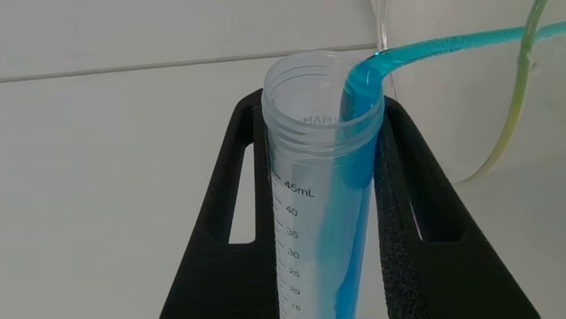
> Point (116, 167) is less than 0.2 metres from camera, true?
nope
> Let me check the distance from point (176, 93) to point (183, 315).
0.349 metres
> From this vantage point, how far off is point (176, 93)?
0.398 metres
